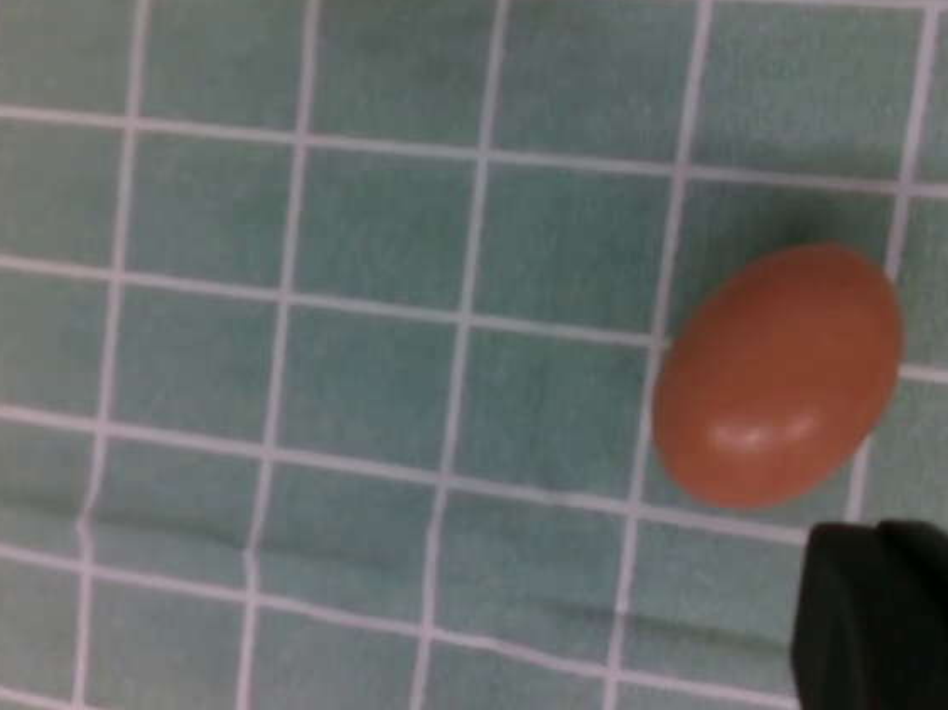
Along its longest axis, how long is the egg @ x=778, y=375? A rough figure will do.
6 centimetres

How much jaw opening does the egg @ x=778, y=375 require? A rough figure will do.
5 centimetres

